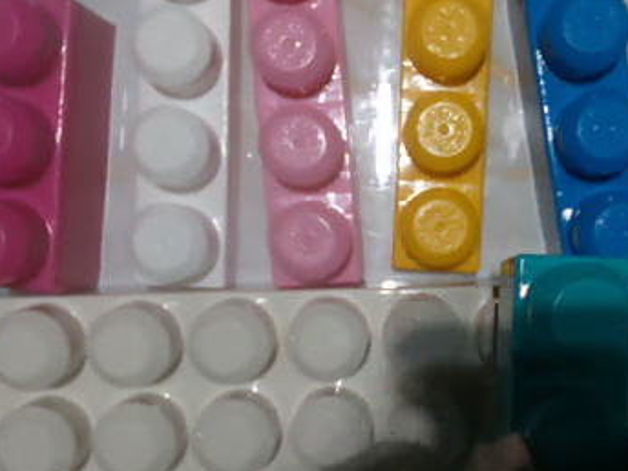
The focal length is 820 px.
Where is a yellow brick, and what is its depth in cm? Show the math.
Position in the image: (446, 50)
Endpoints: (400, 102), (486, 106)
Size in pixels = √((486 - 400)² + (106 - 102)²) = 86 px
Physical size ≈ 3.0 cm
Depth = focal length × physical size / size in pixels = 820 × 3.0 / 86 = 28.6 cm
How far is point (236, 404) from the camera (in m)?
0.275
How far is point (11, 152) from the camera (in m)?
0.247
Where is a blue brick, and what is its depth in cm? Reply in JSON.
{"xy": [588, 130], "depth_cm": 25.2}
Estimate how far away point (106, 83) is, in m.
0.294
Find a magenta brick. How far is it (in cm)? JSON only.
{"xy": [20, 232], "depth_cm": 25.1}
